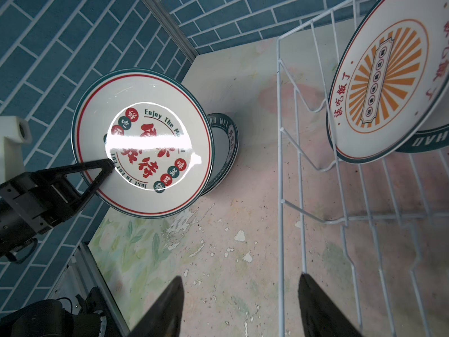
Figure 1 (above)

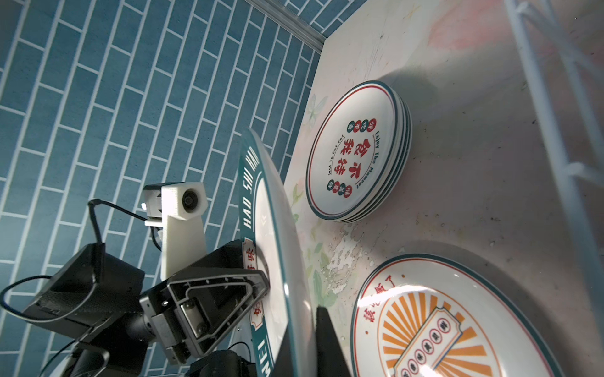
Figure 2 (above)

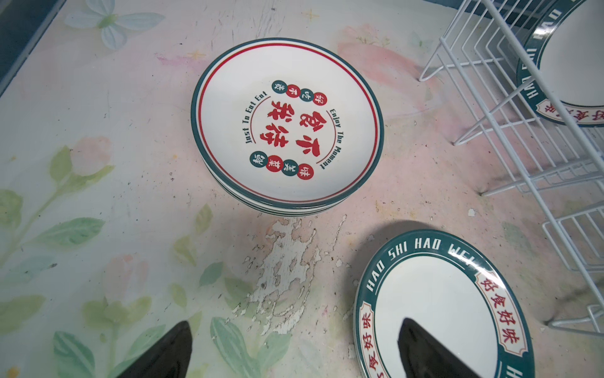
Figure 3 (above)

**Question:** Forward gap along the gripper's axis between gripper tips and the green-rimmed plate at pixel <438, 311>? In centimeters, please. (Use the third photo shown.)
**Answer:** 9.3

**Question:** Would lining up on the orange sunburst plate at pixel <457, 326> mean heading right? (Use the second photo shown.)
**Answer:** Yes.

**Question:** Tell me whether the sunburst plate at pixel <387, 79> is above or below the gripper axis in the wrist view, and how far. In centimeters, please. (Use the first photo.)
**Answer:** up 8.4

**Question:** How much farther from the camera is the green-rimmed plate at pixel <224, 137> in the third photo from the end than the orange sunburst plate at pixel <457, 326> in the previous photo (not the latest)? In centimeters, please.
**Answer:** 25.2

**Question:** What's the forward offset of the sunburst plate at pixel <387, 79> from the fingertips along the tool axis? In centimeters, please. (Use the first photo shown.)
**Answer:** 16.6

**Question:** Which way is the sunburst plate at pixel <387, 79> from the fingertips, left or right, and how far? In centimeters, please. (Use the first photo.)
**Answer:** right 16.4

